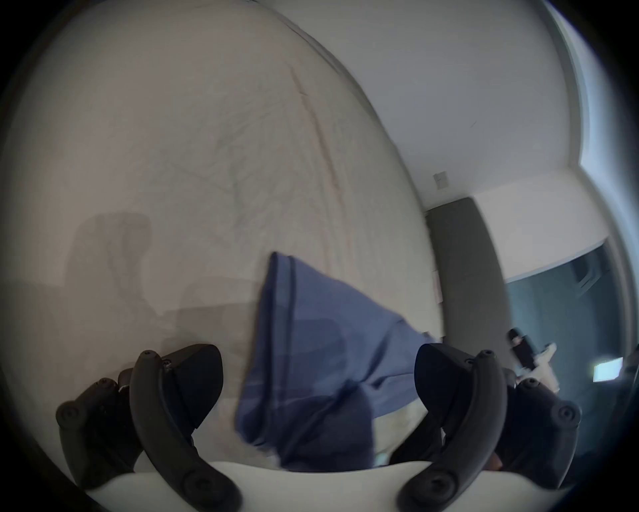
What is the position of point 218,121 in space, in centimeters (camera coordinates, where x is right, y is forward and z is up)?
(-8.2, 11.3, 10.9)

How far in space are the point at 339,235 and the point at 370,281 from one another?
0.278 feet

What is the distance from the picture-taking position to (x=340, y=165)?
268 mm

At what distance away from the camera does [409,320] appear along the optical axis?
377 millimetres

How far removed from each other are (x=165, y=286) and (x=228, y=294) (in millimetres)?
38

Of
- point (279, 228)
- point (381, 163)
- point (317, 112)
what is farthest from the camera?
point (381, 163)

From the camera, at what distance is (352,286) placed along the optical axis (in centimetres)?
20.6

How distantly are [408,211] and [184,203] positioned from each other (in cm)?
76.6

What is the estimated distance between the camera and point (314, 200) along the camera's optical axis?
0.624 ft

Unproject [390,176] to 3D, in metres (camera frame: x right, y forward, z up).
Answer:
(0.239, 0.579, 0.272)

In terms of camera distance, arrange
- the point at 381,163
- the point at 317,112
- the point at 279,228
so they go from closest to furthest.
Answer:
1. the point at 279,228
2. the point at 317,112
3. the point at 381,163

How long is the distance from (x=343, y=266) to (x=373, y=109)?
125.9 cm

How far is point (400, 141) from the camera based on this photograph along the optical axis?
3.651 feet

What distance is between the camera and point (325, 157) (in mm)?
236

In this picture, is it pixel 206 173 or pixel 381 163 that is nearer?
pixel 206 173

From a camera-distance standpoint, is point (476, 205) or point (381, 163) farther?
point (476, 205)

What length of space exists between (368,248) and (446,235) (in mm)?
1391

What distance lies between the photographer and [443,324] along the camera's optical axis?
993 millimetres

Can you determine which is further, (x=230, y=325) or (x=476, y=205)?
(x=476, y=205)

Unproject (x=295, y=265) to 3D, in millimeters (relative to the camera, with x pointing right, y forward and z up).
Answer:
(-19, 144, -6)

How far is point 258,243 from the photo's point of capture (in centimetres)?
12.8

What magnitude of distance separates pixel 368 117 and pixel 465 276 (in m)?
1.16

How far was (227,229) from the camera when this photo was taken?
110 millimetres
